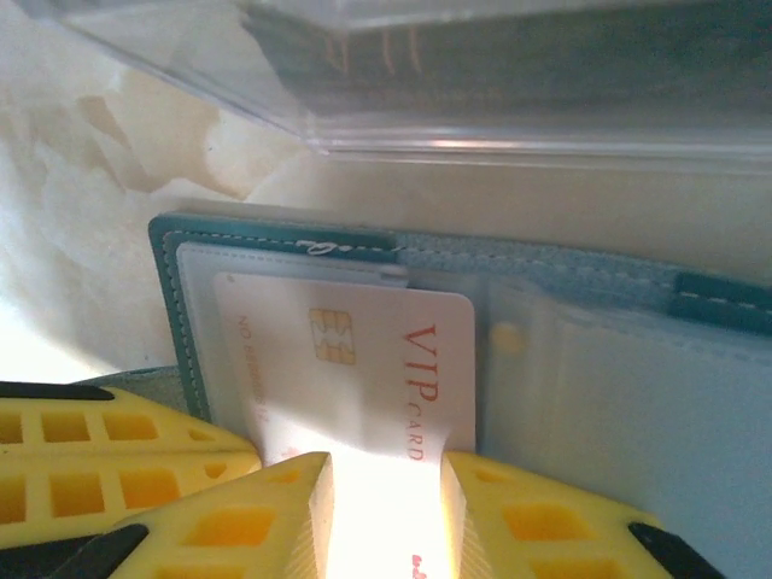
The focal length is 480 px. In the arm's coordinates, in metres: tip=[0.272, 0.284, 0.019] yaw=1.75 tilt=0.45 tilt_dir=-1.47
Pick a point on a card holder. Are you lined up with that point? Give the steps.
Card holder: at (618, 397)
Spot straight below the gripper: (394, 465)
Offset right in the image ≈ 0.036 m
Offset up in the image ≈ 0.026 m
Image right, in the arm's axes = (cos(yaw), sin(yaw)) = (cos(1.75), sin(1.75)) = (-0.178, 0.984)
Image up, in the arm's axes = (-sin(yaw), cos(yaw)) = (-0.984, -0.178)
Move = offset right · image right + offset up · image up = 0.036 · (-0.178, 0.984) + 0.026 · (-0.984, -0.178) = (-0.032, 0.031) m
New position = tip + move = (0.272, 0.284) + (-0.032, 0.031) = (0.240, 0.315) m
Length of the move = √((-0.032)² + 0.031²) = 0.045 m
Lined up (within 0.02 m)? 0.045 ≥ 0.02, so no
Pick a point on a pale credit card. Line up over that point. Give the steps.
Pale credit card: at (357, 373)
Spot straight below the gripper: (394, 465)
Offset right in the image ≈ -0.008 m
Offset up in the image ≈ 0.020 m
Image right, in the arm's axes = (cos(yaw), sin(yaw)) = (cos(1.75), sin(1.75)) = (-0.178, 0.984)
Image up, in the arm's axes = (-sin(yaw), cos(yaw)) = (-0.984, -0.178)
Move = offset right · image right + offset up · image up = -0.008 · (-0.178, 0.984) + 0.020 · (-0.984, -0.178) = (-0.018, -0.011) m
New position = tip + move = (0.272, 0.284) + (-0.018, -0.011) = (0.254, 0.273) m
Length of the move = √((-0.018)² + (-0.011)²) = 0.021 m
Lined up already (within 0.02 m)? 0.021 ≥ 0.02, so no
